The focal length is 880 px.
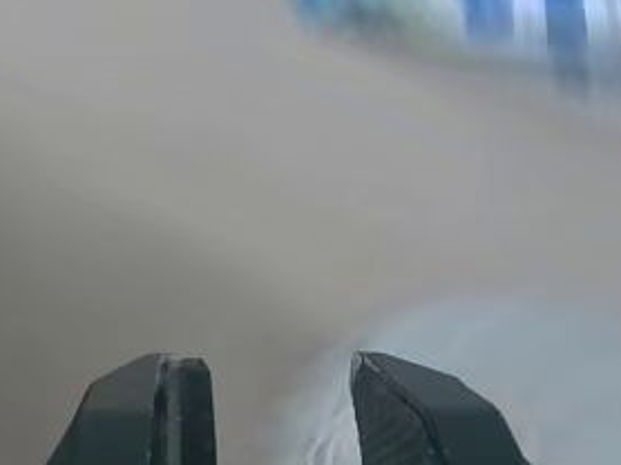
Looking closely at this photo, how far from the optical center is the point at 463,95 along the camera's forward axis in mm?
258

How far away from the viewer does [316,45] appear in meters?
0.262

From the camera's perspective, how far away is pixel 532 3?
11.18 inches

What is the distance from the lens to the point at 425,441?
2.98 inches

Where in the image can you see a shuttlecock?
[615, 441]

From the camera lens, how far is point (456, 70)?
266 mm
